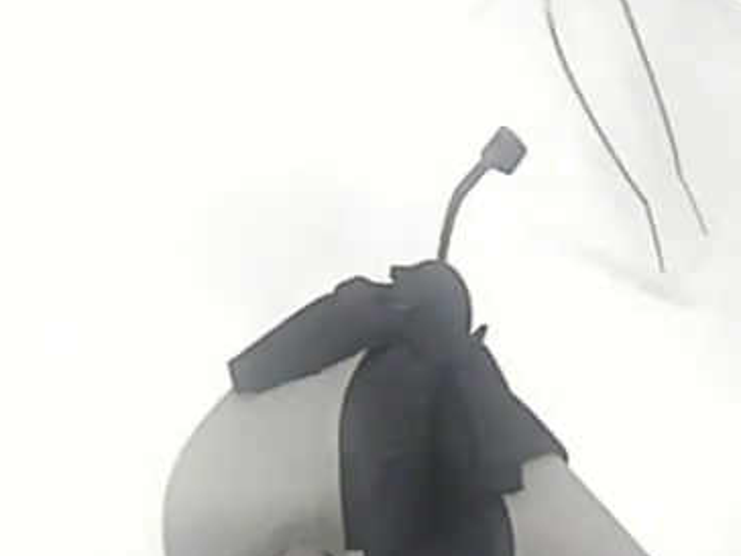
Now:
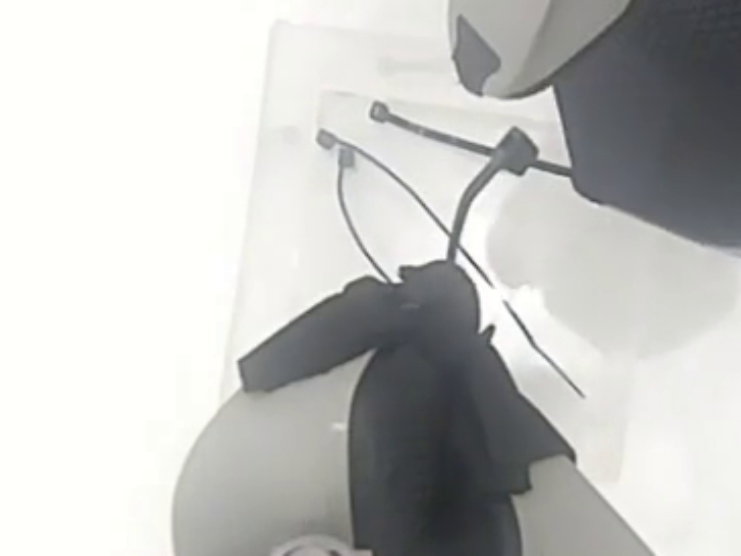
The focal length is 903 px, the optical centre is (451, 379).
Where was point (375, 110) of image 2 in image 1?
out of view
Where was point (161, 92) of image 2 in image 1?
out of view
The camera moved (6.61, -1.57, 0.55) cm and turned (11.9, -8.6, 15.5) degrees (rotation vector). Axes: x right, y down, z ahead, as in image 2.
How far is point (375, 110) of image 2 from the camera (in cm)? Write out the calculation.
Match in image 1: out of view, so can't triangulate
Estimated depth ≈ 24.4 cm
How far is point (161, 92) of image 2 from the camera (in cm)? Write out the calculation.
Match in image 1: out of view, so can't triangulate
Estimated depth ≈ 25.1 cm
